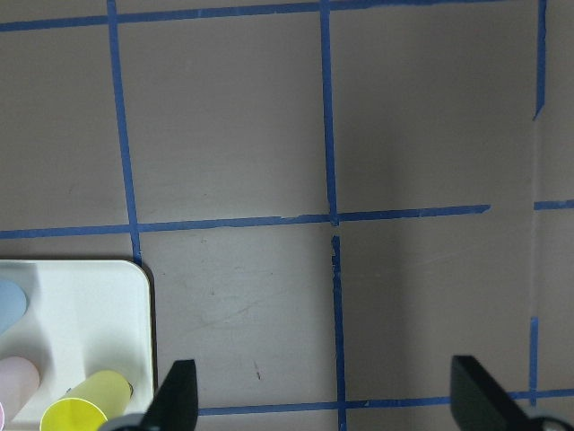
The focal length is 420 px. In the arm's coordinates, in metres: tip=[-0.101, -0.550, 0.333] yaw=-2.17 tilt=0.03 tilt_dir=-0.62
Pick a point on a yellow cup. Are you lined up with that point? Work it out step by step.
Yellow cup: at (99, 400)
Spot straight below the gripper: (302, 241)
Error right in the picture ≈ -0.225 m
Error up in the picture ≈ -0.161 m
Picture right, in the arm's axes = (cos(yaw), sin(yaw)) = (cos(-2.17), sin(-2.17)) = (-0.564, -0.826)
Picture up, in the arm's axes = (-sin(yaw), cos(yaw)) = (0.826, -0.564)
Move = error right * picture right + error up * picture up = -0.225 * (-0.564, -0.826) + (-0.161) * (0.826, -0.564) = (-0.006, 0.277) m
Target = tip + move = (-0.101, -0.550) + (-0.006, 0.277) = (-0.107, -0.273) m
Distance to move = sqrt((-0.006)^2 + 0.277^2) = 0.277 m
Lined up (within 0.02 m)? 0.277 >= 0.02, so no
